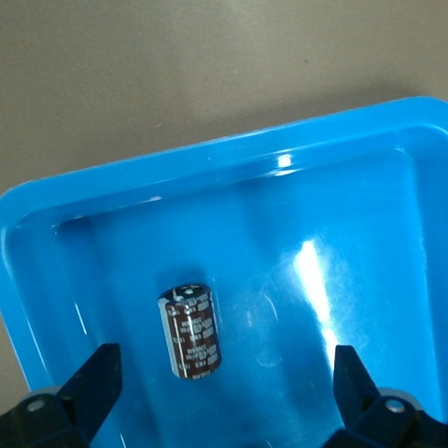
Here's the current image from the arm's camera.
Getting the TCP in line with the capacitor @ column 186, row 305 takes 0.9 inches left and 0.7 inches up.
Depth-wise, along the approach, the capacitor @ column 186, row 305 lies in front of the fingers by 1.2 inches.
